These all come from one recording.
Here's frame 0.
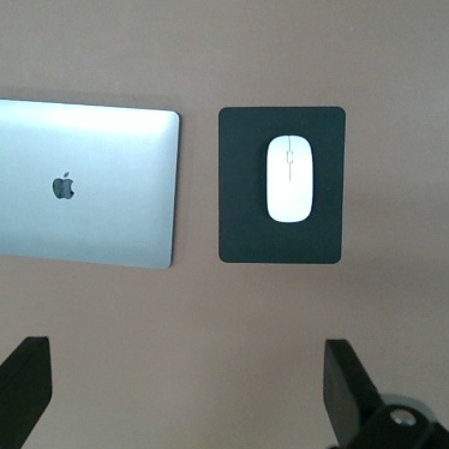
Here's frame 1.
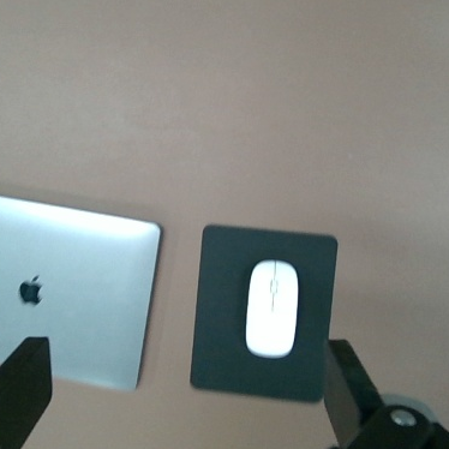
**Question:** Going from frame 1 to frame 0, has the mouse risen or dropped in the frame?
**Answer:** risen

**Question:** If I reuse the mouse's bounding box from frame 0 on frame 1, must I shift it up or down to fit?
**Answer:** down

